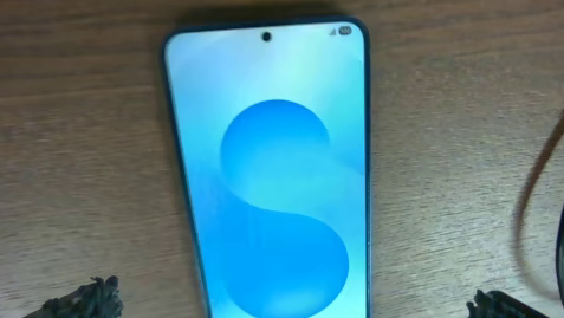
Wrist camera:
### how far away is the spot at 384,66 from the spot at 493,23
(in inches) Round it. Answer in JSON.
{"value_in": 2}

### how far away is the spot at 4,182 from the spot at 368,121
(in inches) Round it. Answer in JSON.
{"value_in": 6}

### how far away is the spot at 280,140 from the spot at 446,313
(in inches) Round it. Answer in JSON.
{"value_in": 5}

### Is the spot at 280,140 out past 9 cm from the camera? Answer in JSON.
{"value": true}

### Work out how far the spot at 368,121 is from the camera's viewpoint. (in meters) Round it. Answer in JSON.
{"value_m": 0.15}

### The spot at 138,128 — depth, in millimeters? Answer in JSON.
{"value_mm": 154}

